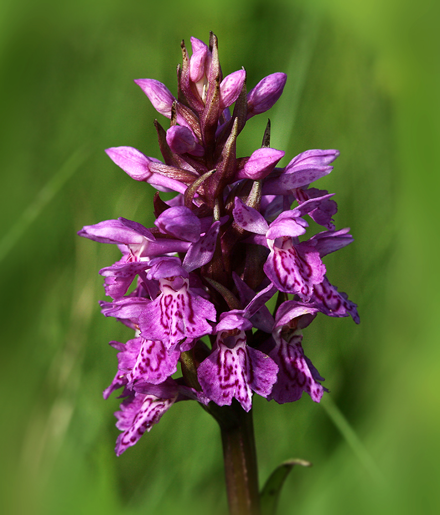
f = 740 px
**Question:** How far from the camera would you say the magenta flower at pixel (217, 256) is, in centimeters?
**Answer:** 11.8 cm

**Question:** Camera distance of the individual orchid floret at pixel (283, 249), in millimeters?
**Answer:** 119 mm

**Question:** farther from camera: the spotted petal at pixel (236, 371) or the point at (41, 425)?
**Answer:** the point at (41, 425)

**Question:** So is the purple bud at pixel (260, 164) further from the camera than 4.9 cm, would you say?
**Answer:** yes

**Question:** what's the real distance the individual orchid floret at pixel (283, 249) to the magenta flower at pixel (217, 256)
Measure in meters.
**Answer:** 0.011 m

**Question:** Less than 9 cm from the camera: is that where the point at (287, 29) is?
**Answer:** no

